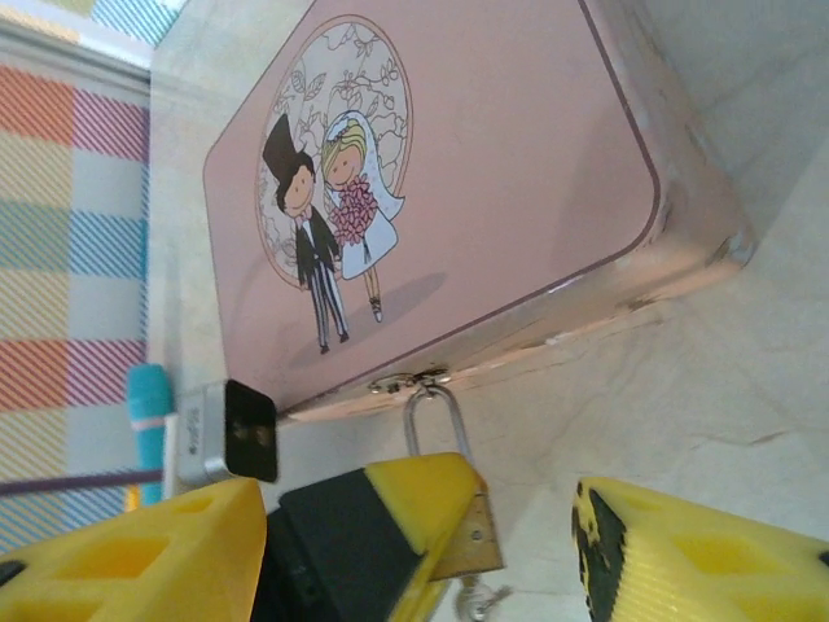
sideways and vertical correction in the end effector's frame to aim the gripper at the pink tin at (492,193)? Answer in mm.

It's 24 mm to the right and 36 mm up.

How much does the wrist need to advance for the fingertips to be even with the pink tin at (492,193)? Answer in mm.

Around 90 mm to go.

